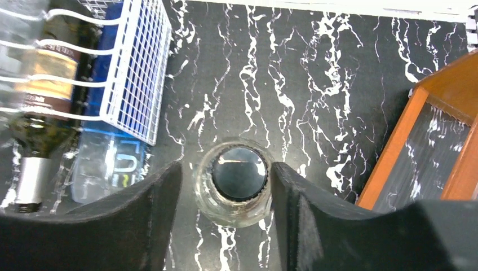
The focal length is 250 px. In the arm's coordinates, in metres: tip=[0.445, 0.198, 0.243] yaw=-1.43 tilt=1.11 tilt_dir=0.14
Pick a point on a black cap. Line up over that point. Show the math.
Black cap: at (239, 170)
Going straight down, the gripper lands at: (226, 166)
Error right in the image ≈ 0.008 m
Error up in the image ≈ -0.006 m
Image right, in the arm's axes = (cos(yaw), sin(yaw)) = (cos(-1.43), sin(-1.43)) = (0.140, -0.990)
Image up, in the arm's axes = (-sin(yaw), cos(yaw)) = (0.990, 0.140)
Move = error right × image right + error up × image up = 0.008 × (0.140, -0.990) + (-0.006) × (0.990, 0.140) = (-0.005, -0.009) m
Goal = tip + move = (0.445, 0.198) + (-0.005, -0.009) = (0.440, 0.189) m
Length of the move = √((-0.005)² + (-0.009)²) = 0.010 m
Lined up already (within 0.02 m)? 0.010 < 0.02, so yes
